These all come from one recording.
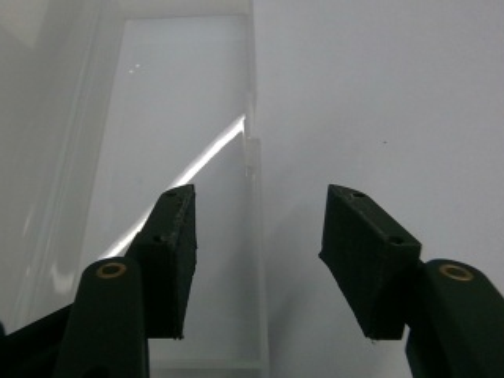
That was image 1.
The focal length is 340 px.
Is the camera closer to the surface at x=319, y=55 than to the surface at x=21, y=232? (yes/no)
no
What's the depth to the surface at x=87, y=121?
about 0.162 meters
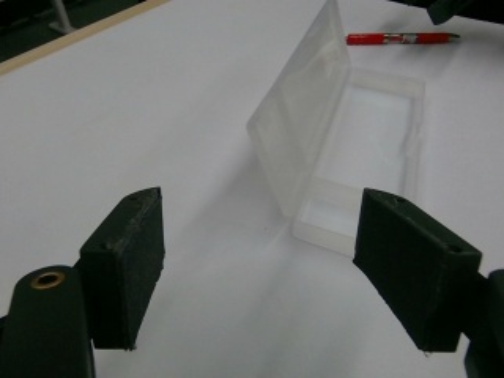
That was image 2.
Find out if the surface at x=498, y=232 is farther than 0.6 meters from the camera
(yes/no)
no
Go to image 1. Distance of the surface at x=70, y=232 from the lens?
about 0.138 meters
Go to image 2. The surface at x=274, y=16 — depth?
about 0.490 meters
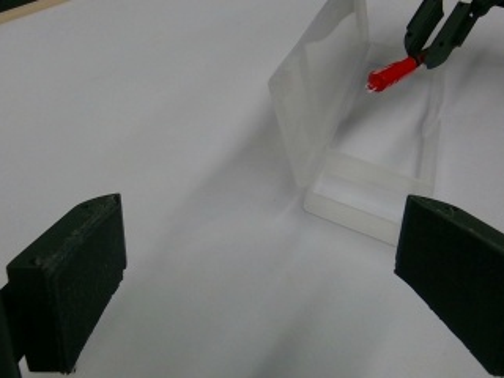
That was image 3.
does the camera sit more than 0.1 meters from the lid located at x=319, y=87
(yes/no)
yes
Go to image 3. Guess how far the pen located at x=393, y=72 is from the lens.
about 0.228 meters
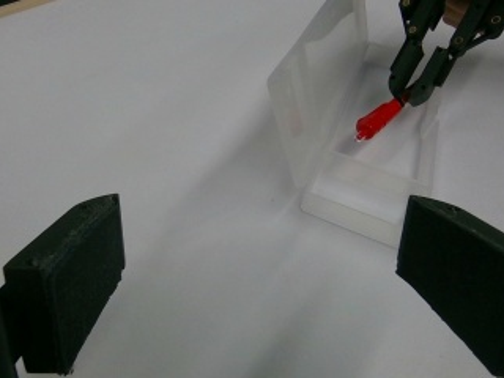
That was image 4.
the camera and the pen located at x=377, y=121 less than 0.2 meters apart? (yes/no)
no
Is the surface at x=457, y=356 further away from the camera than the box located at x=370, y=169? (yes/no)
no
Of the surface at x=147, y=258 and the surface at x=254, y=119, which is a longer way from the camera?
the surface at x=254, y=119
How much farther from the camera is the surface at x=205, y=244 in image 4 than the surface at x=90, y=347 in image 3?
0.041 meters
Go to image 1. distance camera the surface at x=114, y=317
about 0.054 meters
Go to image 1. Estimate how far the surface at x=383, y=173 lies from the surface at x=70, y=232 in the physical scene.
about 0.133 meters
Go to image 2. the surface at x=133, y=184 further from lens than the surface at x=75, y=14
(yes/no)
no
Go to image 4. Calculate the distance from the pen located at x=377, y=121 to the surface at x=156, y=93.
about 0.179 meters
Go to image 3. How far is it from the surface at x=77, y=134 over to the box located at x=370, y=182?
about 0.221 meters
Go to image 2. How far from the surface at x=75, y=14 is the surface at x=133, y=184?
about 2.372 meters
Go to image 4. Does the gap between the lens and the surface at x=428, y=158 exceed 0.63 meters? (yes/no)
no
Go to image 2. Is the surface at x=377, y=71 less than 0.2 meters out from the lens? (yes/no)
no
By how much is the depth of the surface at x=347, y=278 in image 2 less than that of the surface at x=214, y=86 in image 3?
0.090 meters
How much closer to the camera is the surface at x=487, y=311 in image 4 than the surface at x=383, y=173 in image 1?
0.072 meters
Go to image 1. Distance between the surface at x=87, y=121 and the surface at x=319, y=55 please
about 0.121 meters
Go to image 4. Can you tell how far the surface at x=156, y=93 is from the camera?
about 0.290 meters
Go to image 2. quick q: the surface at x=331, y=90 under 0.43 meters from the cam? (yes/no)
yes
